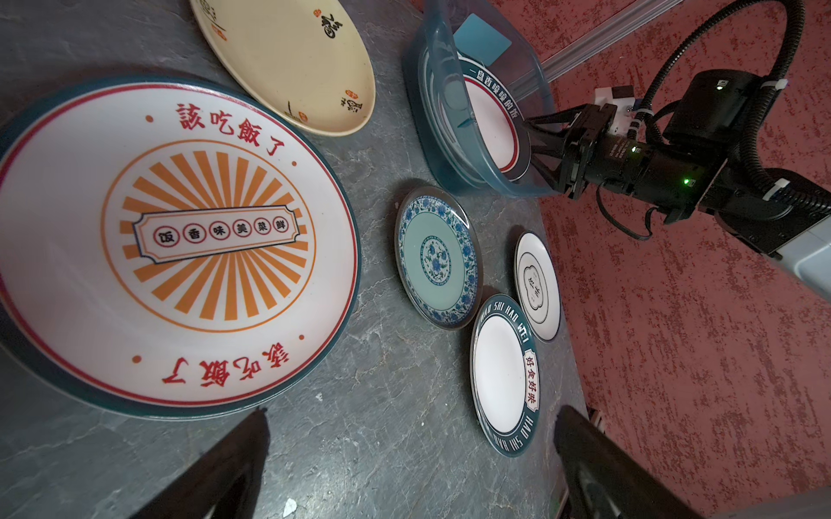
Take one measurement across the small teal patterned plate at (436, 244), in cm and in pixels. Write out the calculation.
Physical size ≈ 14.9 cm
Edge pixels: (424, 187), (452, 328)
Size in the image = sqrt((452 - 424)^2 + (328 - 187)^2) = 144 px
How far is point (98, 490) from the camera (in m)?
0.13
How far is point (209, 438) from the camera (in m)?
0.16
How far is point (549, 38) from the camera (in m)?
0.59
